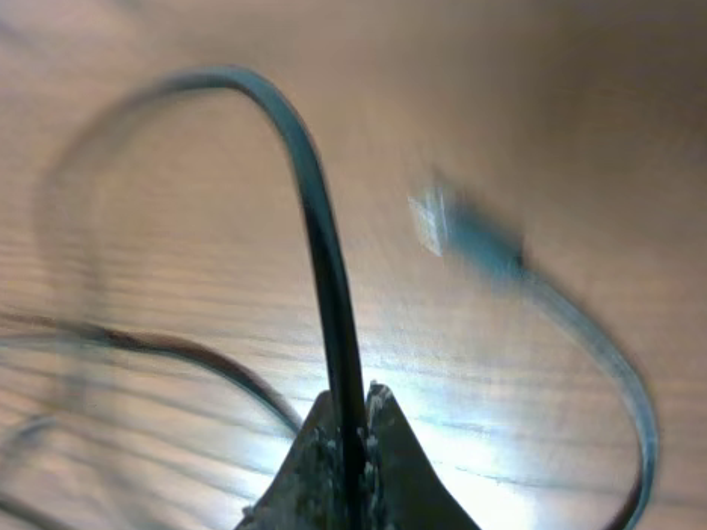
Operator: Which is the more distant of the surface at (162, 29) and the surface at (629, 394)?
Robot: Farther: the surface at (162, 29)
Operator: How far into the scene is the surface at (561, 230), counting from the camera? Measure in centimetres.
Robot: Roughly 17.3 centimeters.
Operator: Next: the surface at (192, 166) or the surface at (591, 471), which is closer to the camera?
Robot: The surface at (591, 471), I think.
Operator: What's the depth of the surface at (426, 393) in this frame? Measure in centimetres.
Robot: 19.1 centimeters or so.
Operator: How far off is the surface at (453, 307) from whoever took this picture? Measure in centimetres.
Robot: 18.5 centimeters from the camera.
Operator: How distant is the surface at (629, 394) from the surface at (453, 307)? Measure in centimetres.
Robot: They're about 6.6 centimeters apart.
